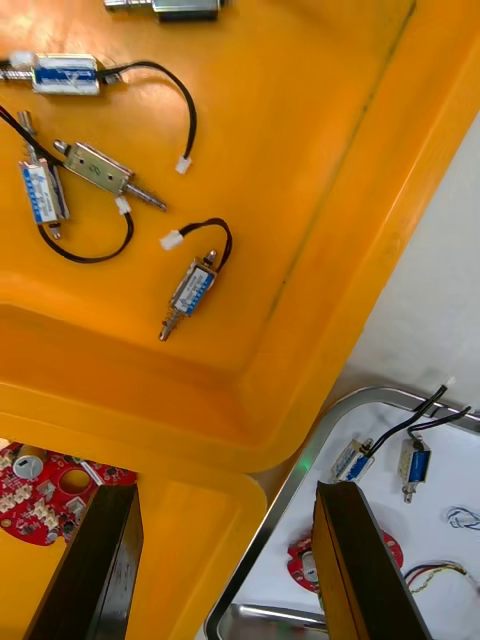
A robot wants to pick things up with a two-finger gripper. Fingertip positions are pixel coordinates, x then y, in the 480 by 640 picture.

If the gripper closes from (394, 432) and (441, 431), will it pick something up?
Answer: No

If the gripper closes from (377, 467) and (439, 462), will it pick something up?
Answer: Yes

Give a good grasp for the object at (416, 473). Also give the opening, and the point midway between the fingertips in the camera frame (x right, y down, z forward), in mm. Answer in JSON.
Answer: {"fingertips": [[385, 468], [430, 467]], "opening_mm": 37, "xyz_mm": [134, 120, 296]}

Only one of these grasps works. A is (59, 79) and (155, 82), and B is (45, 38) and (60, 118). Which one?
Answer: B

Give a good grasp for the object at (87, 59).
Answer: [[84, 122], [133, 37]]

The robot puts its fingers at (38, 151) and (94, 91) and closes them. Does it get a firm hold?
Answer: No

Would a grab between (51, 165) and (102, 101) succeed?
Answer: No

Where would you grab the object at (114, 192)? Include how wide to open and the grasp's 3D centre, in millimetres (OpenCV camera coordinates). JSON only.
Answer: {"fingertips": [[91, 207], [148, 156]], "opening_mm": 41, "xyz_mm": [-58, -67, 205]}

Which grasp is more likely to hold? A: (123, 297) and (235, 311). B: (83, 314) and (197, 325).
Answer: A

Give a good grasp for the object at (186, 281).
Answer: [[145, 284], [223, 311]]

